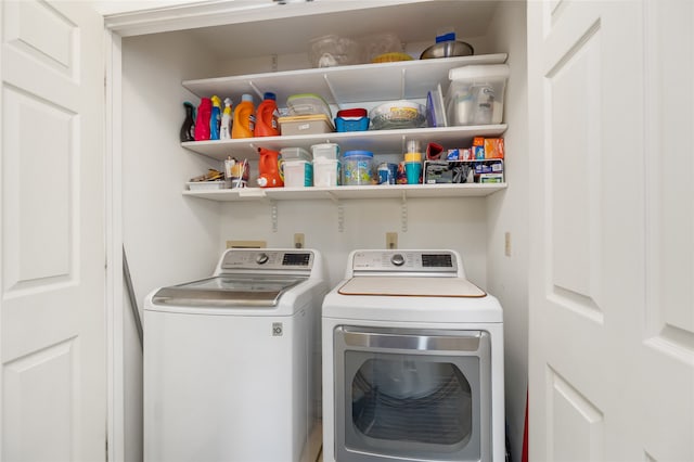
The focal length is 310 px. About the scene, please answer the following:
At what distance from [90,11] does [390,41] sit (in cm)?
149

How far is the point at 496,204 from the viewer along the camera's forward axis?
5.83 feet

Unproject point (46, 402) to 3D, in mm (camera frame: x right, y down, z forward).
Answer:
(-1002, 573, 1034)

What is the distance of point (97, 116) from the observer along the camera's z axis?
1.25 m

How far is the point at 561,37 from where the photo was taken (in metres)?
0.76

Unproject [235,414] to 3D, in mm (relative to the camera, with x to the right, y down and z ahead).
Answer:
(-479, 793, 1339)

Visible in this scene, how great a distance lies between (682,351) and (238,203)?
7.52 ft

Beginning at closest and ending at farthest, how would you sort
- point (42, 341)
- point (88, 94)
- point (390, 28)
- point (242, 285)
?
point (42, 341), point (88, 94), point (242, 285), point (390, 28)

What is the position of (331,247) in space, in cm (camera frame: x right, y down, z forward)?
(-11, 12, 218)

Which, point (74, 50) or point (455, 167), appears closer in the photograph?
point (74, 50)

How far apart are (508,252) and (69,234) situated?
1.88 meters

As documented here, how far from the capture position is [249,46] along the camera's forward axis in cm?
214

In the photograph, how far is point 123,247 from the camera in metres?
1.42

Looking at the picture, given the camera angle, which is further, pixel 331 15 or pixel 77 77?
pixel 331 15

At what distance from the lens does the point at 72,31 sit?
1149 millimetres

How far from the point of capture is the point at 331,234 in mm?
2186

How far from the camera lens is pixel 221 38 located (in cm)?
206

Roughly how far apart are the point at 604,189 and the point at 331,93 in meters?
1.70

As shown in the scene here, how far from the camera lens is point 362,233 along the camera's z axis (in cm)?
215

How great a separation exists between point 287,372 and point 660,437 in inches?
45.1

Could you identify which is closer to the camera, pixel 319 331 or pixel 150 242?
pixel 150 242

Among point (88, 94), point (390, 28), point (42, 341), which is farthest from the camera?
point (390, 28)

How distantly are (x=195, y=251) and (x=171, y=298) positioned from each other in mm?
676
